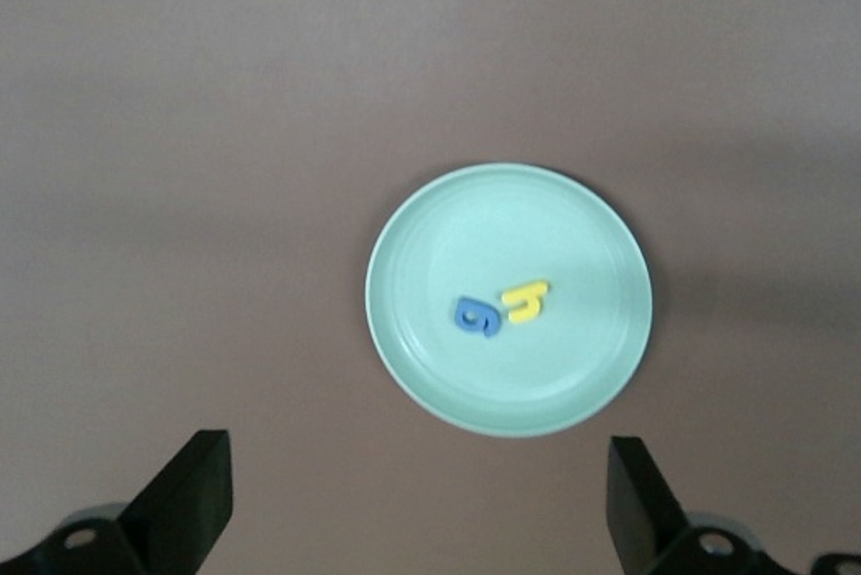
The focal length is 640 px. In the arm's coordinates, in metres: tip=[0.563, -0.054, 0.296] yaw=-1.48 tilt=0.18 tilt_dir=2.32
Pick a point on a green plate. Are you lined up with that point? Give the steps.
Green plate: pixel (491, 228)
Spot straight below the gripper: (506, 232)
Gap right in the image ≈ -0.011 m
Gap up in the image ≈ 0.003 m
Image right, in the arm's axes = (cos(yaw), sin(yaw)) = (cos(-1.48), sin(-1.48)) = (0.091, -0.996)
Image up, in the arm's axes = (-sin(yaw), cos(yaw)) = (0.996, 0.091)
Move = gap right × image right + gap up × image up = -0.011 × (0.091, -0.996) + 0.003 × (0.996, 0.091) = (0.002, 0.011) m
Target = tip + move = (0.563, -0.054) + (0.002, 0.011) = (0.565, -0.043) m
Distance to move = √(0.002² + 0.011²) = 0.011 m
Lined up (within 0.02 m)? 0.011 < 0.02, so yes
